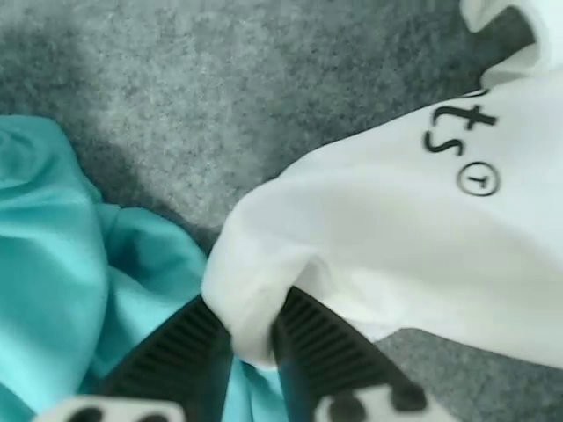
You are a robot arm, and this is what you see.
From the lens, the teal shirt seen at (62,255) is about 11.9 centimeters away.
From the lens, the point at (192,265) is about 14.2 centimeters away.
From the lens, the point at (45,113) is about 14.2 centimeters away.
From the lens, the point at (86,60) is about 13.7 centimeters away.
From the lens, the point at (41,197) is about 12.0 centimeters away.
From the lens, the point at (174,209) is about 15.0 centimeters away.
